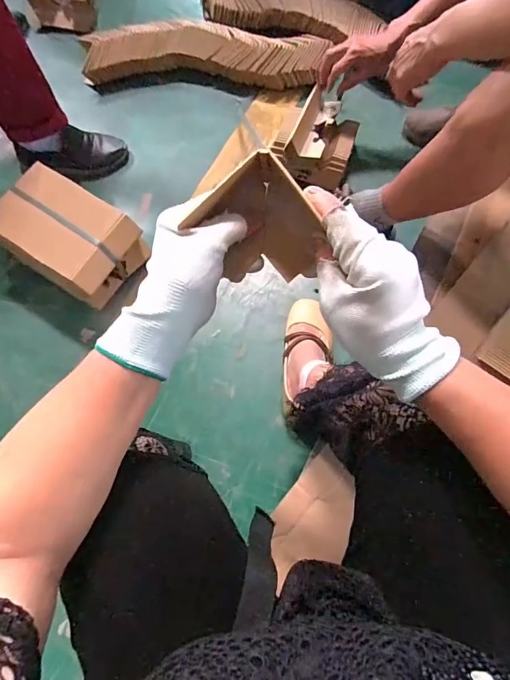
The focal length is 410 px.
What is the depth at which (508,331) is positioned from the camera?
608 mm

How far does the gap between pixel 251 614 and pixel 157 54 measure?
3.897ft

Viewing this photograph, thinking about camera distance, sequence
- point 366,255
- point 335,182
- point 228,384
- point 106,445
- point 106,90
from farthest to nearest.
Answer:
point 106,90
point 335,182
point 228,384
point 106,445
point 366,255

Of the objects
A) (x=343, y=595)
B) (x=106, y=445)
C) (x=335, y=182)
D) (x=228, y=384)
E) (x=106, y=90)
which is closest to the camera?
(x=106, y=445)

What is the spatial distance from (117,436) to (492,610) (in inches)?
13.12

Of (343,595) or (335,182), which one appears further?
(335,182)

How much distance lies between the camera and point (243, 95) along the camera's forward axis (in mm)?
1034

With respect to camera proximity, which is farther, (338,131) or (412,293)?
(338,131)

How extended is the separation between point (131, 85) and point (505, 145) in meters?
0.945

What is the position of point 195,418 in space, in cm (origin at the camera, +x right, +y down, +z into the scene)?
(-10.9, 14.4, 74.3)

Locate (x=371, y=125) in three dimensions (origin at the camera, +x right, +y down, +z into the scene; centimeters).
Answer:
(29.3, -53.9, 102.0)

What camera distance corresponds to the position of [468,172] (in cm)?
52.4

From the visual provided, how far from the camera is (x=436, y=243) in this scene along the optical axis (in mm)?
746

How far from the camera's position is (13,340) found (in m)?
0.824

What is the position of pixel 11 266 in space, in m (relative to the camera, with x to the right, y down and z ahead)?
(-0.526, -0.160, 0.878)

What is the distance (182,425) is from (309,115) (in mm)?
709

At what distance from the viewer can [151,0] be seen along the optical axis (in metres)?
1.193

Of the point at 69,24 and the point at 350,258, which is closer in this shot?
the point at 350,258

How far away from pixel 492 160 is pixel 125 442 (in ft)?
1.712

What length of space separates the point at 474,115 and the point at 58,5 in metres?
1.211

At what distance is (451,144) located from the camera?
20.46 inches

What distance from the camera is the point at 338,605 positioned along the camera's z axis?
371 millimetres

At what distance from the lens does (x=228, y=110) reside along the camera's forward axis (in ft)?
3.339
